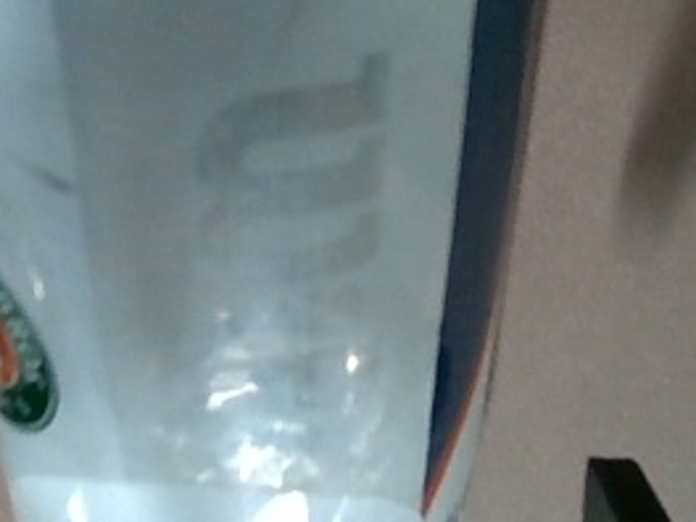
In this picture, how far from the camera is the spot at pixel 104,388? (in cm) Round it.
11 centimeters or so.
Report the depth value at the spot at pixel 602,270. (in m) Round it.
About 0.19 meters from the camera.
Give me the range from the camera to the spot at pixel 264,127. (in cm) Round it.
Estimated at 9 centimeters.
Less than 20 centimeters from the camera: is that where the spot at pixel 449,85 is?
Yes.
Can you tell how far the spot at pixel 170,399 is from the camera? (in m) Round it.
Depth: 0.11 meters.
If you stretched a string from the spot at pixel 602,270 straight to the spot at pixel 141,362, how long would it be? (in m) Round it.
Roughly 0.11 meters in a straight line.
